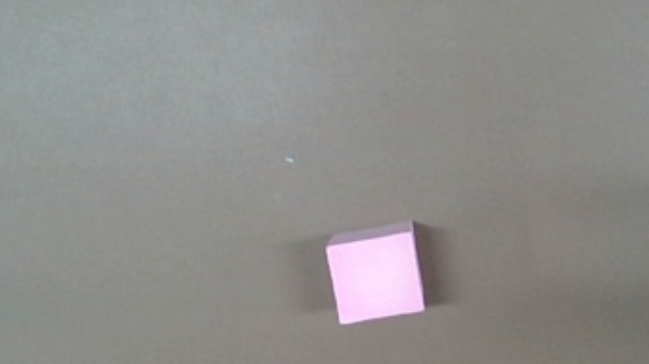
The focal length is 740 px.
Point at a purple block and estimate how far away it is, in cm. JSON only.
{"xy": [374, 263], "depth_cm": 54.4}
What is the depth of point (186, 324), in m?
0.616
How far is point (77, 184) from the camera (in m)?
0.600
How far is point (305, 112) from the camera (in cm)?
58.5
